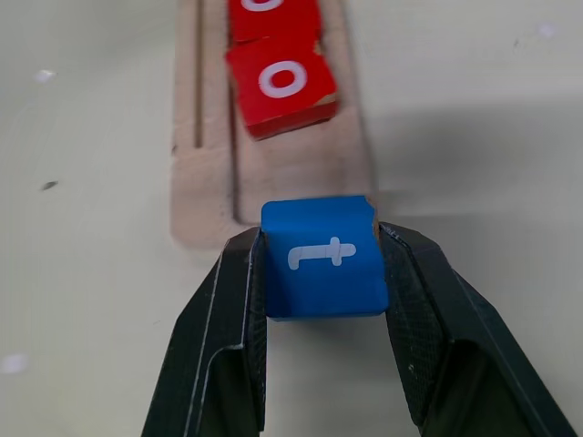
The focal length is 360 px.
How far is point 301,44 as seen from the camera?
11.9 cm

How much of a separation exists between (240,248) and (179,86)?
0.236 feet

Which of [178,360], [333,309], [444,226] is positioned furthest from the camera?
[444,226]

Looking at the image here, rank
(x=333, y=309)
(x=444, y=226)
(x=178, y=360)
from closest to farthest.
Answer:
(x=178, y=360) < (x=333, y=309) < (x=444, y=226)

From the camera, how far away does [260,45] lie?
0.121 meters

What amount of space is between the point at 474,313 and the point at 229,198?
73mm

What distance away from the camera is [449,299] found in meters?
0.064

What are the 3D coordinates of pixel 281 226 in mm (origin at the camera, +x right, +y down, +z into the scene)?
(-1, 2, 92)

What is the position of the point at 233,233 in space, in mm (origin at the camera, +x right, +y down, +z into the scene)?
(-16, 5, 107)

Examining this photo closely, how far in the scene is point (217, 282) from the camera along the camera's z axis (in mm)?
71

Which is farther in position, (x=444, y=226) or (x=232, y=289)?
(x=444, y=226)

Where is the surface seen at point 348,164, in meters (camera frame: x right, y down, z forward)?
(0.019, -0.017, 0.114)

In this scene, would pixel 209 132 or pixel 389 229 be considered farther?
pixel 209 132

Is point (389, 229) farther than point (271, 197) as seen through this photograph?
No

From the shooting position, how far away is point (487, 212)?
0.364ft

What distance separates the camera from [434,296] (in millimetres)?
64

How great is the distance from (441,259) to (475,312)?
14 mm

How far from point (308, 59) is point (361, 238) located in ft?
0.210

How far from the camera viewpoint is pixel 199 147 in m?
0.116

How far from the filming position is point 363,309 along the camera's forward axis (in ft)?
0.272

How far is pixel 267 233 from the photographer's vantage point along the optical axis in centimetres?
9.2

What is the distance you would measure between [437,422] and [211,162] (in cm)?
9.0

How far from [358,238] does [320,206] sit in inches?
0.53
